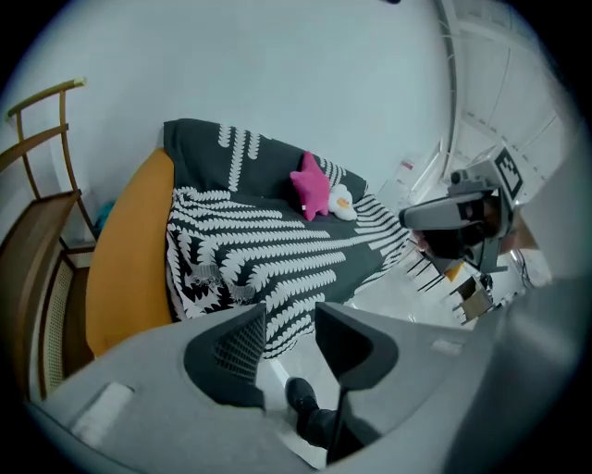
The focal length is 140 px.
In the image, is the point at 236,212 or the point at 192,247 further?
the point at 236,212

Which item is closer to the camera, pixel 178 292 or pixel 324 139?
pixel 178 292

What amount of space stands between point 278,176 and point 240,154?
8.66 inches

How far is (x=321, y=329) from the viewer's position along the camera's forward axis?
0.313 ft

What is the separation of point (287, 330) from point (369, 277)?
595mm

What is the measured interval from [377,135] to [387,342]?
1.450 meters

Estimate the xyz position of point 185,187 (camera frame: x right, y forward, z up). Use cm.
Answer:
(-41.1, 43.2, 17.9)

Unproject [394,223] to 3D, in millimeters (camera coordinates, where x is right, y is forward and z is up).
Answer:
(942, 1165, 108)

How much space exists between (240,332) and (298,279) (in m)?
0.346

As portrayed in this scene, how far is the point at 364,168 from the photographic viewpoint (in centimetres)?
118.7

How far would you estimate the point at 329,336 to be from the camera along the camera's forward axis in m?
0.084

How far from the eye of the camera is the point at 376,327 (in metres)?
0.062

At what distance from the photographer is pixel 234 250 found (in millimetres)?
379

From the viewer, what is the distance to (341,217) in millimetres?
915

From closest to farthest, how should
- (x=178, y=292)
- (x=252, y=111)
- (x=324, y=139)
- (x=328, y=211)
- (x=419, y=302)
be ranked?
(x=178, y=292) < (x=252, y=111) < (x=324, y=139) < (x=328, y=211) < (x=419, y=302)

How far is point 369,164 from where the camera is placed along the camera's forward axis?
3.884ft

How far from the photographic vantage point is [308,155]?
695mm
